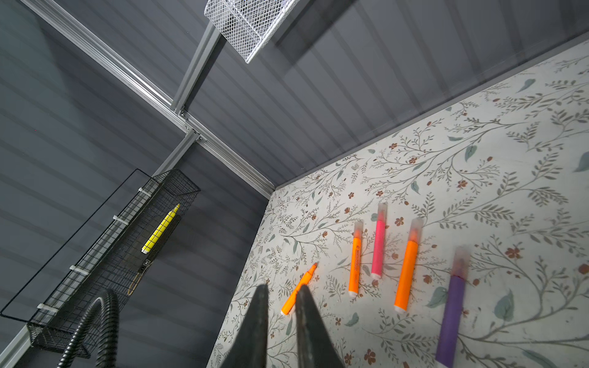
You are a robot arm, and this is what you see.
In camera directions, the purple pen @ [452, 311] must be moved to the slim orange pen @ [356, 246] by 60 mm to the left, 26 mm up and 150 mm forward.
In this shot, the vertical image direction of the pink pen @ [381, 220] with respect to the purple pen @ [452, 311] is up.
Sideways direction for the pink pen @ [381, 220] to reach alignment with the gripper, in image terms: left.
